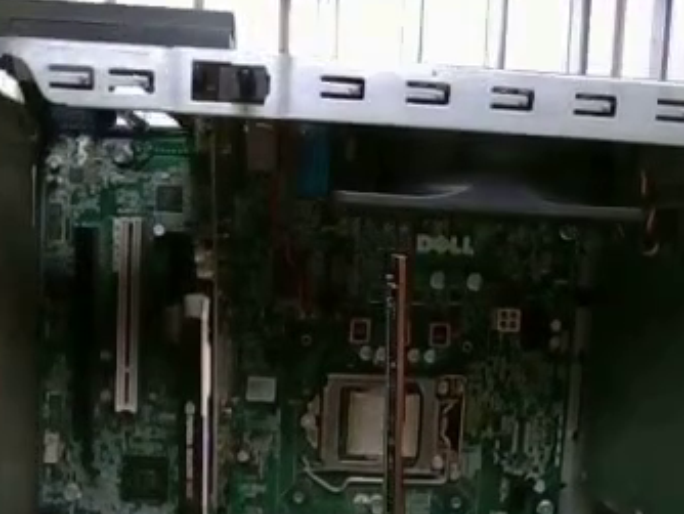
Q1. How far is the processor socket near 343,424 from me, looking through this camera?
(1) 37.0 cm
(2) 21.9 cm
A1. 1

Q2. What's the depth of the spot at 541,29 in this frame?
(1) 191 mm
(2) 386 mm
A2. 2

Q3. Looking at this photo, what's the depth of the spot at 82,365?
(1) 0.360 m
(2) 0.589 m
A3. 1

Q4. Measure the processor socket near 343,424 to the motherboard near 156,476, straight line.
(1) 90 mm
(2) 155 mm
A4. 1

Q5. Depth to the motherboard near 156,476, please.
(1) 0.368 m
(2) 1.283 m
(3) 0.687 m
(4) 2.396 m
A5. 1

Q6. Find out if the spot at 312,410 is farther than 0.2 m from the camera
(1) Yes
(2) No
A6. 1

